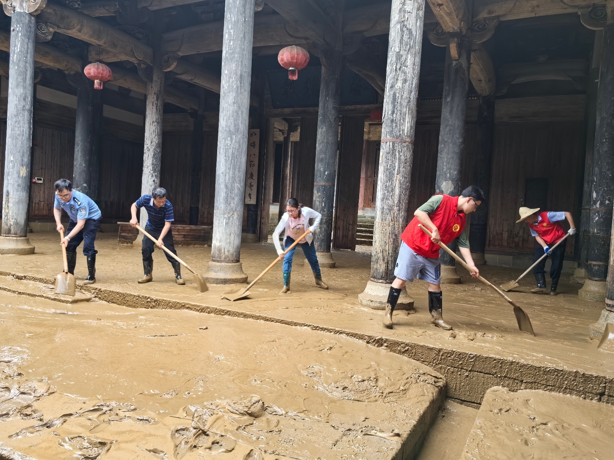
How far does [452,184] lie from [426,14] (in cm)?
302

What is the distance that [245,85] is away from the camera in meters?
6.22

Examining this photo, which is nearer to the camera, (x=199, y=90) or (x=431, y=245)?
(x=431, y=245)

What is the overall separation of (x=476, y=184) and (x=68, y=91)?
1156cm

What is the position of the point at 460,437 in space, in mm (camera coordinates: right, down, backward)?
(1134, 1533, -3330)

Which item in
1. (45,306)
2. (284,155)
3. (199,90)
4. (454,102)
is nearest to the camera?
(45,306)

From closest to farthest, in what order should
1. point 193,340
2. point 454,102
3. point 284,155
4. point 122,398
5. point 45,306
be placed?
1. point 122,398
2. point 193,340
3. point 45,306
4. point 454,102
5. point 284,155

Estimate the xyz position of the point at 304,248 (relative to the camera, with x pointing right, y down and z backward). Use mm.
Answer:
(-34, 252, -6242)

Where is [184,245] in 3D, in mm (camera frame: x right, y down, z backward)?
(-3036, 393, -11141)

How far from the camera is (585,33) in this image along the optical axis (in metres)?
8.77

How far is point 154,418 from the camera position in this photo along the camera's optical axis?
2617mm

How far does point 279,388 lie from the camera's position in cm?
316

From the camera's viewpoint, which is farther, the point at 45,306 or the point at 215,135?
the point at 215,135

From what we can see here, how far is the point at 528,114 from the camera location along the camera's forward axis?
1075 centimetres

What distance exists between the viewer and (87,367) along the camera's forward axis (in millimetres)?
3236

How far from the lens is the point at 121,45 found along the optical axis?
945 cm

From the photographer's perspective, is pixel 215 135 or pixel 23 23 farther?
pixel 215 135

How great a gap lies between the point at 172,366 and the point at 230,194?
318 cm

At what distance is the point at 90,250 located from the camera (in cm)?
590

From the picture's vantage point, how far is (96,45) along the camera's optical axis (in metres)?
9.27

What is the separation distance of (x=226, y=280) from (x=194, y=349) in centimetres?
240

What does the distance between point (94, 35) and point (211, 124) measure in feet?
19.3

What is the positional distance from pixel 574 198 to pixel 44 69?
13.8 metres
